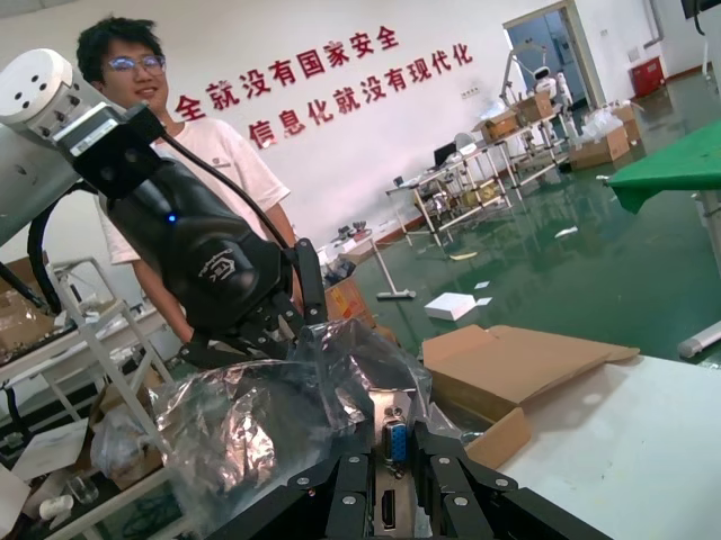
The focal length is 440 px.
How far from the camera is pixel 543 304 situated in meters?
2.345

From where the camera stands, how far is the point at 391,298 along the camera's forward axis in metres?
3.514

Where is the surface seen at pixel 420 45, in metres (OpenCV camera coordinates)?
(0.709, -2.794, 5.389)

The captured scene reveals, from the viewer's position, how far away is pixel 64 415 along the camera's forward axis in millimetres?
2611

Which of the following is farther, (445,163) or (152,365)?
(445,163)

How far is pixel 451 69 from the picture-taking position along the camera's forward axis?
5541 millimetres

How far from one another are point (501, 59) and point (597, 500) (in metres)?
6.334

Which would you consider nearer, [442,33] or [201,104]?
[201,104]

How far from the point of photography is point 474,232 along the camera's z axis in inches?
163.94

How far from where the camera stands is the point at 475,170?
4975 mm

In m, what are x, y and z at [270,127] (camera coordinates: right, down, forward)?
(-1.018, -1.605, 4.870)

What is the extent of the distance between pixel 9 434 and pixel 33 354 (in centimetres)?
180.7

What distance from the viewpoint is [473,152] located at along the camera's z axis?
4208mm

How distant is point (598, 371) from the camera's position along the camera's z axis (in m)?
0.635

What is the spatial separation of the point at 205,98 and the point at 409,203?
101.87 inches

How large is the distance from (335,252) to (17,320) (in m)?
1.742

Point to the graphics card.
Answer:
(394, 442)

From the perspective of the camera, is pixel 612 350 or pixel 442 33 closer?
pixel 612 350
